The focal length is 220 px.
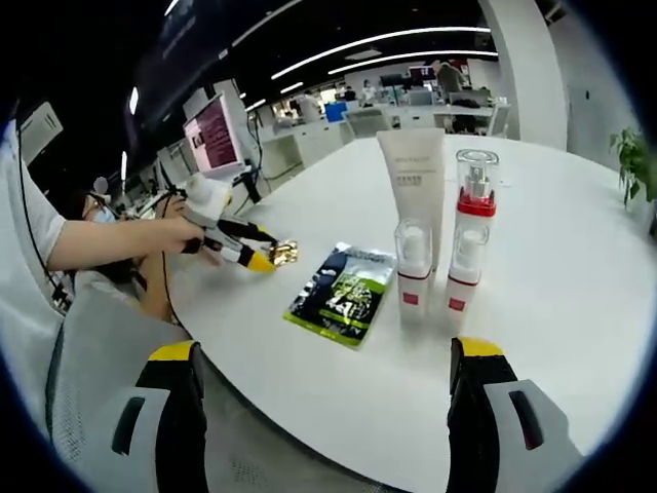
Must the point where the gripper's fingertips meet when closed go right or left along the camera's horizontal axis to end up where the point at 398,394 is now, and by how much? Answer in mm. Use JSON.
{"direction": "right", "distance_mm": 59}

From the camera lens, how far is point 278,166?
3.665 m

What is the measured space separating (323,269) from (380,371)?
0.600ft

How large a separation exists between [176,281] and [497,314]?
642 millimetres

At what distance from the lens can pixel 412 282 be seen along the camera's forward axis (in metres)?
0.175

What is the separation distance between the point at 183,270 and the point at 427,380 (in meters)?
0.586

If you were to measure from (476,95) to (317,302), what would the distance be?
3735 millimetres

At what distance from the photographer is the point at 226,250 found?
32.6 centimetres

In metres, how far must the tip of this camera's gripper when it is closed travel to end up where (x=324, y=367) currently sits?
0.113

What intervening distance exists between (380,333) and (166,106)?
0.842 meters

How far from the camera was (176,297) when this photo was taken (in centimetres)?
40.4

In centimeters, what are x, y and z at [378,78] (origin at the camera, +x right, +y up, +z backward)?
(143.4, 451.3, -439.4)

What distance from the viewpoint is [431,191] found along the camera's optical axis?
0.178 m

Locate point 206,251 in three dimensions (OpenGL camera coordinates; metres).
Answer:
(-0.220, -0.007, -0.366)

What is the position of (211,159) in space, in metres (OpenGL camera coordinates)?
(-0.382, 0.298, -0.626)

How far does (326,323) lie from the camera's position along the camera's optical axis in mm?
257

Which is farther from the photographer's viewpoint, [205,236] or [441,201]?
[205,236]

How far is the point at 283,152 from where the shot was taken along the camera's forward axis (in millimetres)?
3595

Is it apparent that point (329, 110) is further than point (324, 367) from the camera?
Yes

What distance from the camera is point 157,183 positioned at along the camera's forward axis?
1228 mm

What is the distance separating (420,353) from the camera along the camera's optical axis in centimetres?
19.0

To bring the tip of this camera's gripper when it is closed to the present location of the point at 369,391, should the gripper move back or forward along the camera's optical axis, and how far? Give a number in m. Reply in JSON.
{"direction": "forward", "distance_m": 0.048}

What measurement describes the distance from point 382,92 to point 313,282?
619.8 cm

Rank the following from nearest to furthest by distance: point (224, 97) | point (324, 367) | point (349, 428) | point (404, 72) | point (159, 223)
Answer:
point (349, 428) < point (324, 367) < point (159, 223) < point (224, 97) < point (404, 72)

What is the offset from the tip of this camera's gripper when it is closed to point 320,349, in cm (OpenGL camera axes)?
(-1.6, -6.2, -10.4)

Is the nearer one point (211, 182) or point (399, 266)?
point (399, 266)

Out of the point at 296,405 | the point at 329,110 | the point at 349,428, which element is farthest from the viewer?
the point at 329,110
